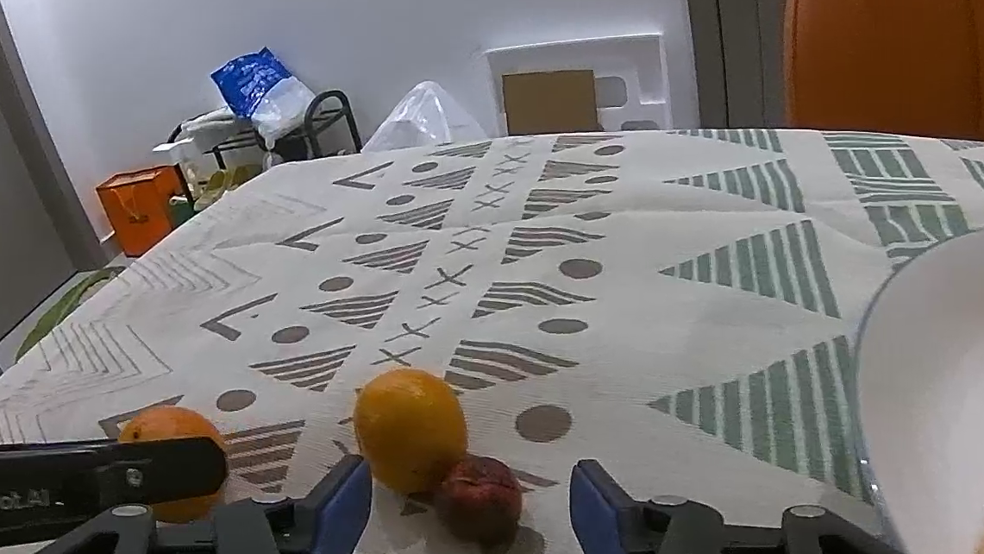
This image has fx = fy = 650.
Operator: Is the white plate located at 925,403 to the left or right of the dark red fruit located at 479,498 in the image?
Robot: right
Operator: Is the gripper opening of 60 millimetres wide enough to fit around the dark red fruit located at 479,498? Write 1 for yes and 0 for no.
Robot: 1
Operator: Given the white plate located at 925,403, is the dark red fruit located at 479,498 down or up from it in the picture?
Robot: down
